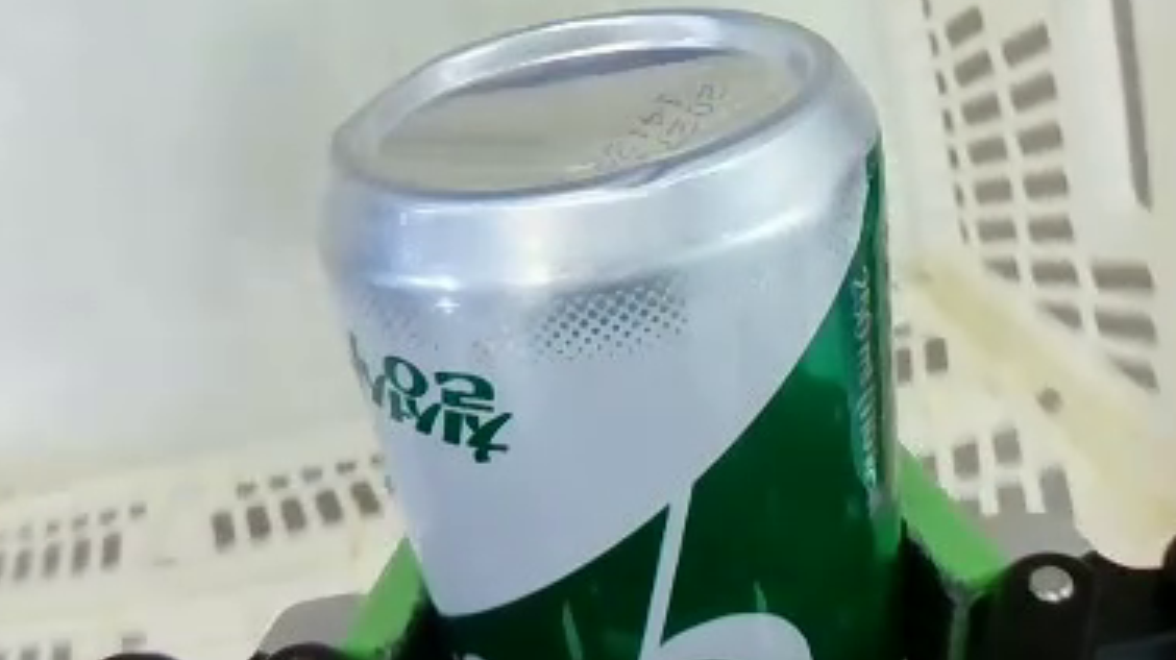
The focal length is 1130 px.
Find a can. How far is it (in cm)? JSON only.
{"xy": [608, 264], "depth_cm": 9.1}
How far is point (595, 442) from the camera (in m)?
0.096
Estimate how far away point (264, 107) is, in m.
0.345
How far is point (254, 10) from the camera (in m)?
0.337
